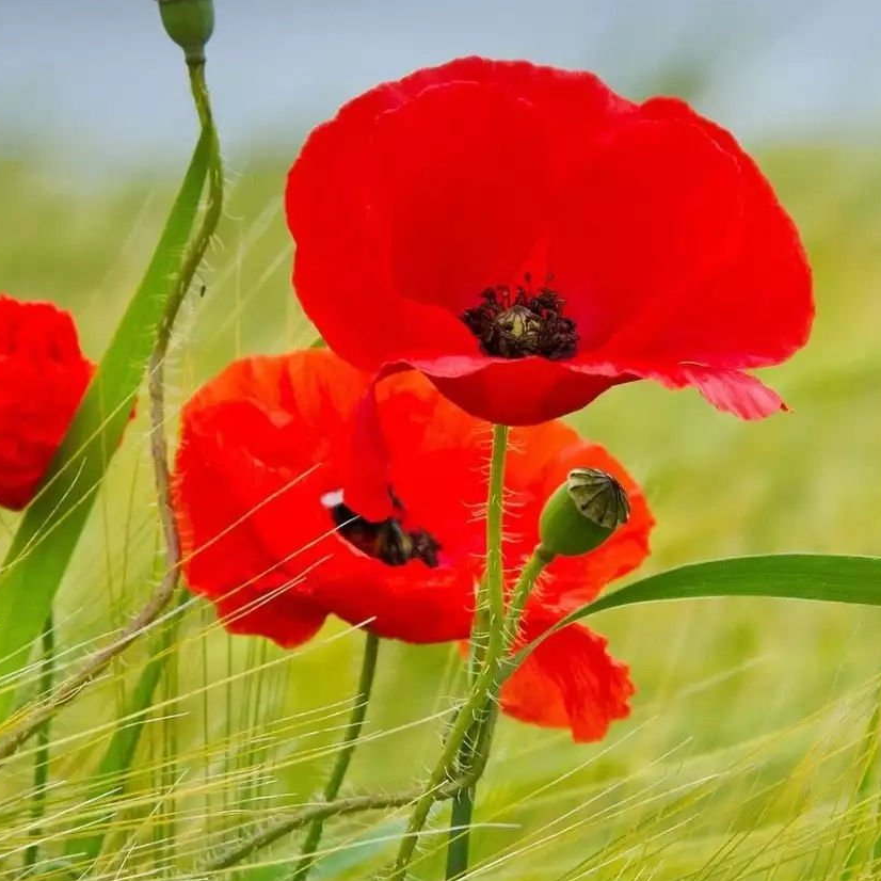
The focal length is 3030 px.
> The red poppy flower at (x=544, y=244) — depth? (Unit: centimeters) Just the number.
43.1
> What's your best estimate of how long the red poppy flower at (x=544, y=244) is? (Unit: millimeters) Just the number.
71
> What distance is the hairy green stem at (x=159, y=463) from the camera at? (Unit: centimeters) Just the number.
45.3
